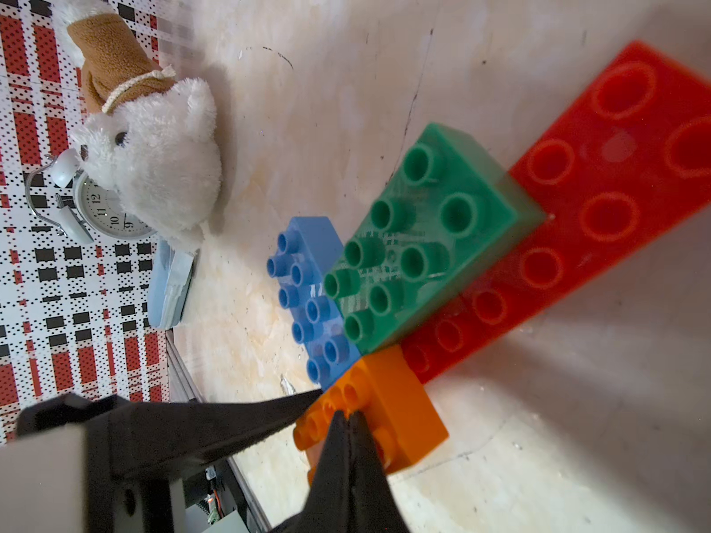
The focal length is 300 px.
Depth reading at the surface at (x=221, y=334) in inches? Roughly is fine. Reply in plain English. 13 inches, roughly.
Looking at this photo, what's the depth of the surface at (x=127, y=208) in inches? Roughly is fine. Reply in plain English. The surface at (x=127, y=208) sits about 10 inches away.
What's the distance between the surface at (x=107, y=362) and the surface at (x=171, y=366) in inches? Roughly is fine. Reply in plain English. roughly 4 inches
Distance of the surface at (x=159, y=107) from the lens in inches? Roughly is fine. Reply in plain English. Roughly 10 inches.
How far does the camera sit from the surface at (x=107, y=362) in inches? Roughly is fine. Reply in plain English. 22 inches, roughly.
